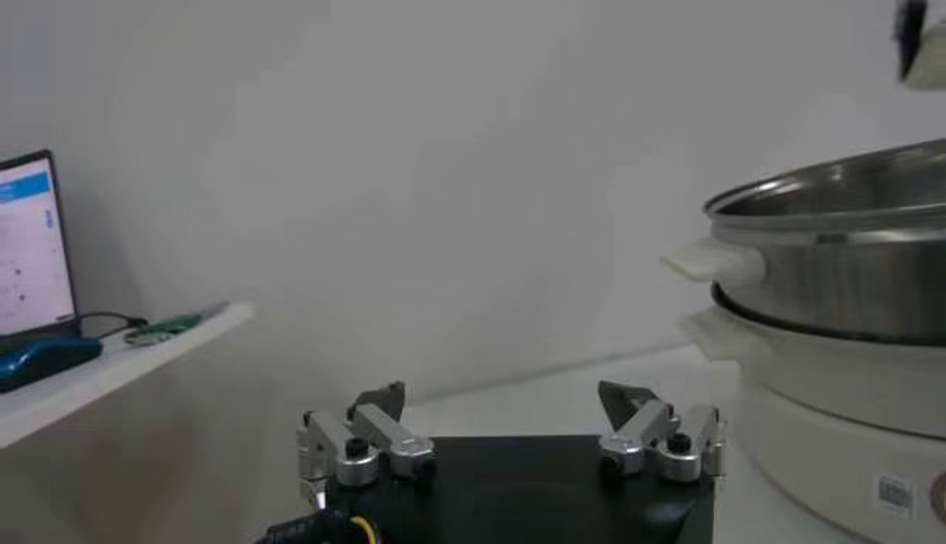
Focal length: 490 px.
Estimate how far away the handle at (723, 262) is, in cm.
35.5
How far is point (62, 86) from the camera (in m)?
0.649
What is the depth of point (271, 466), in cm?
75.3
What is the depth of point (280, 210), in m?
0.669
